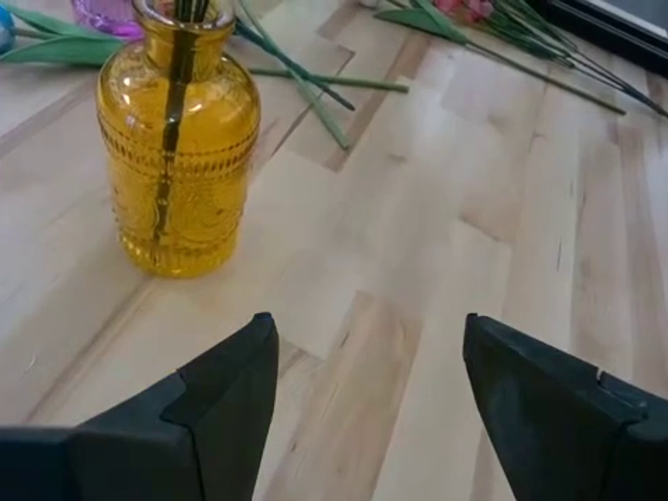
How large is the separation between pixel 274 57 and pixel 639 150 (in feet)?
1.188

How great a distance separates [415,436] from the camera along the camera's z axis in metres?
0.216

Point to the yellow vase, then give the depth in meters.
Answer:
[177, 146], 0.173 meters

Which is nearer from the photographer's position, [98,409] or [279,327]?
[98,409]

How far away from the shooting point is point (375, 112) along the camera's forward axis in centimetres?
36.2

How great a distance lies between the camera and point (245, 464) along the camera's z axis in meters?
0.080

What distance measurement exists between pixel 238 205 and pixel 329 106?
165 mm

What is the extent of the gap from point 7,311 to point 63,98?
0.494 ft

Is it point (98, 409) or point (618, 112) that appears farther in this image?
point (618, 112)

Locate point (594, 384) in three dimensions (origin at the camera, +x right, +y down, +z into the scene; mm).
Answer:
(40, 21, 69)

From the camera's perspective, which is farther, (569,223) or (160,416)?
(569,223)

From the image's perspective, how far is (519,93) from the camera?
1.454ft

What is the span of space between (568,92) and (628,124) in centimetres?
7.0

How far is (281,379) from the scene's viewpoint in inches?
8.48

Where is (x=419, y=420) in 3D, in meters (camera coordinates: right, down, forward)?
(0.042, 0.084, 0.221)

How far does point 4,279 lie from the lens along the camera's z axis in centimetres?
20.8

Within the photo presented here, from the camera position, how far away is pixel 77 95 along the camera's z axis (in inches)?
11.33

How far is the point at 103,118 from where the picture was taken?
0.172 m
